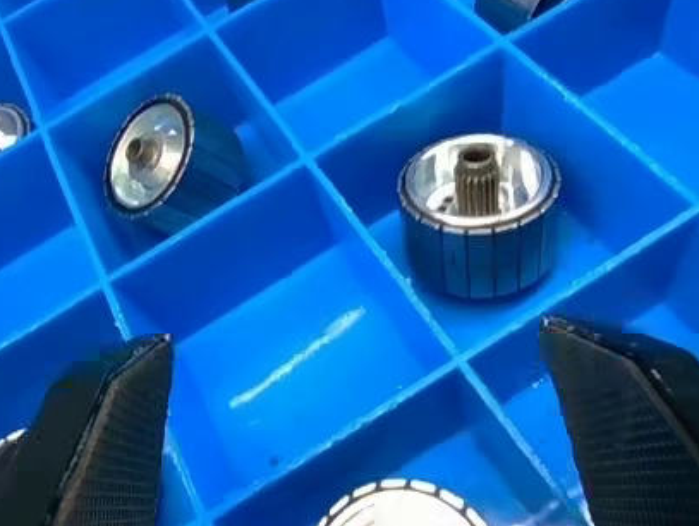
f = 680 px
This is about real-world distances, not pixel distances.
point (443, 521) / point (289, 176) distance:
3 inches
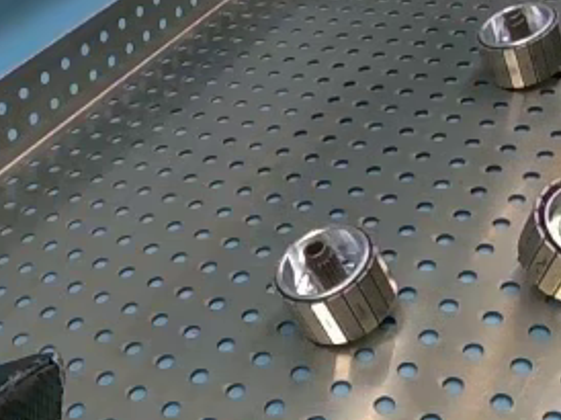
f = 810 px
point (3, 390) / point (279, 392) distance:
7 inches
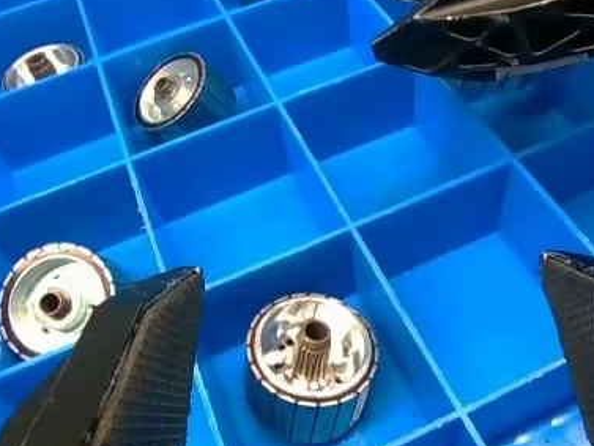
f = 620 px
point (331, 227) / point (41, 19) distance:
6 inches
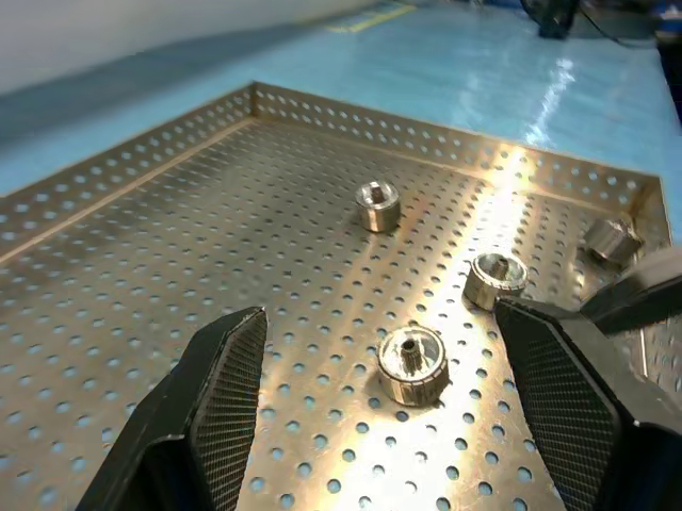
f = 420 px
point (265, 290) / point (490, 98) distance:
17 inches
